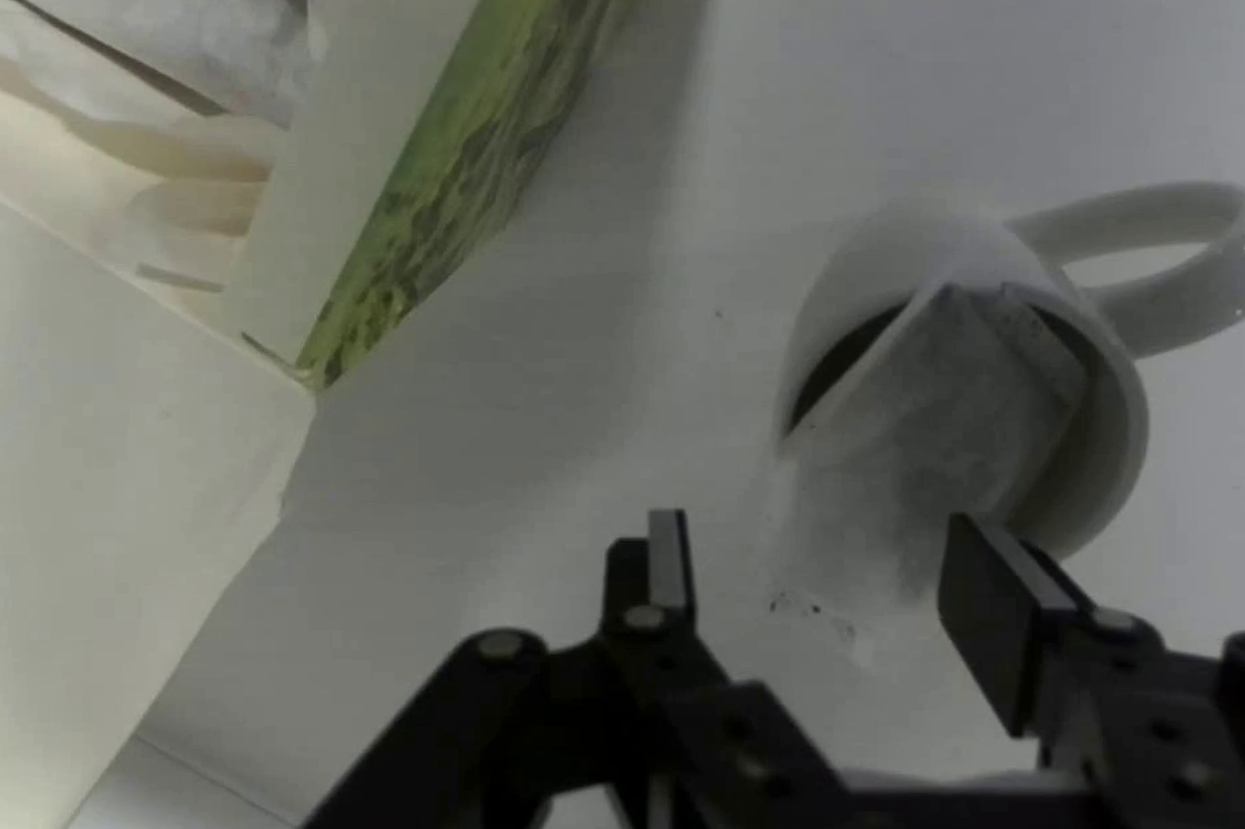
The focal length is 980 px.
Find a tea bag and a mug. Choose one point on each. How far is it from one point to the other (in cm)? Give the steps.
Tea bag: pixel (928, 435), depth ≈ 18.8 cm
Mug: pixel (850, 319), depth ≈ 19.2 cm
Difference across the image ≈ 2.7 cm
Depth difference = 19.2 - 18.8 = 0.4 cm
Total distance = √(difference across the image² + depth difference²) = √(2.7² + 0.4²) = 2.7 cm
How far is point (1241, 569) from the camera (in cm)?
32.0
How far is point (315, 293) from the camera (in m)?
0.185
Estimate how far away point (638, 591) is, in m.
0.139
